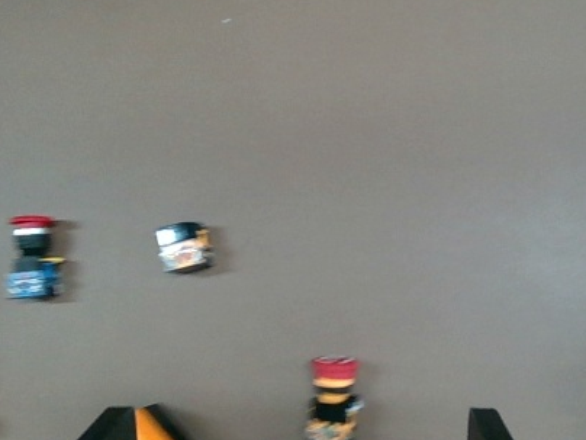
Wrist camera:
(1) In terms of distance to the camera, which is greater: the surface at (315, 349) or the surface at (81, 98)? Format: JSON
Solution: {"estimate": "surface at (81, 98)"}
